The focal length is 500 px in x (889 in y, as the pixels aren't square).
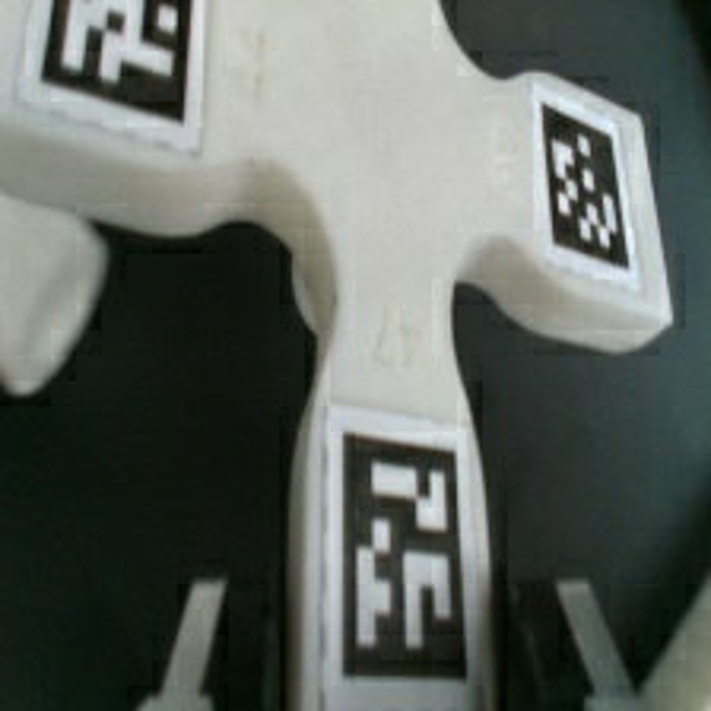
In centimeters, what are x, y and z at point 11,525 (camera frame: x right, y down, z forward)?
(-13.7, 3.9, 19.6)

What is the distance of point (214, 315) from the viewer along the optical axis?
206mm

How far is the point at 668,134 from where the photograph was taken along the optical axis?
23.4 centimetres

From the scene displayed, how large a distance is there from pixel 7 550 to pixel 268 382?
106 millimetres

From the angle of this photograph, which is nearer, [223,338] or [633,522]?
[223,338]

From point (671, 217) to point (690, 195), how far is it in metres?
0.01

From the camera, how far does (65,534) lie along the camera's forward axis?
0.650 feet

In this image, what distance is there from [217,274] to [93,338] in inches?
1.96

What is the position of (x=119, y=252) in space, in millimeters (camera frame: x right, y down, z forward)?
(-96, -22, 201)

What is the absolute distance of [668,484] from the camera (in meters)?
0.23

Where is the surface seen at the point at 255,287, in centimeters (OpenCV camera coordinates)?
(-4.4, -1.5, 20.8)

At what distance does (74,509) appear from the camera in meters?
0.20

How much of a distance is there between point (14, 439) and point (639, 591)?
26.5 centimetres

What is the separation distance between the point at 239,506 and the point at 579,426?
15.1 centimetres

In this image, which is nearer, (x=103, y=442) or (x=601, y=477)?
(x=103, y=442)

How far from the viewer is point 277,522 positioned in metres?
0.21

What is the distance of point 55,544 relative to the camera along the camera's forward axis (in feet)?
0.65

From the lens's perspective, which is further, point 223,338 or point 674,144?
point 674,144

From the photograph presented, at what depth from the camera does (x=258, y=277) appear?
0.21 metres

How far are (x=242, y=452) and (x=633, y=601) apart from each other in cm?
17.6

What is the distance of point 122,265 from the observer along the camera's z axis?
201 millimetres
